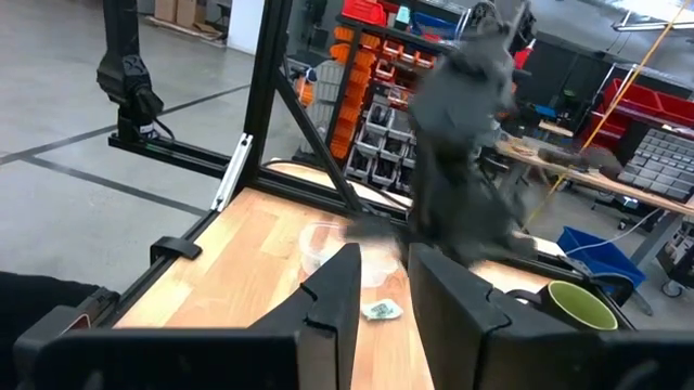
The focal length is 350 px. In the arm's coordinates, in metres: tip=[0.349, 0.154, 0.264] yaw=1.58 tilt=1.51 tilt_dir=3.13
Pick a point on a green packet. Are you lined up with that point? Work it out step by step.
Green packet: pixel (384, 309)
Where the gripper would land if it went straight down: below the picture
Error right in the picture ≈ 0.107 m
Error up in the picture ≈ 0.287 m
Picture right, in the arm's axes = (cos(yaw), sin(yaw)) = (cos(1.58), sin(1.58)) = (-0.009, 1.000)
Picture up, in the arm's axes = (-sin(yaw), cos(yaw)) = (-1.000, -0.009)
Move = error right × picture right + error up × picture up = 0.107 × (-0.009, 1.000) + 0.287 × (-1.000, -0.009) = (-0.288, 0.104) m
Goal = tip + move = (0.349, 0.154) + (-0.288, 0.104) = (0.061, 0.258) m
Distance to move = √((-0.288)² + 0.104²) = 0.306 m
Lined up (within 0.02 m)? 0.306 ≥ 0.02, so no
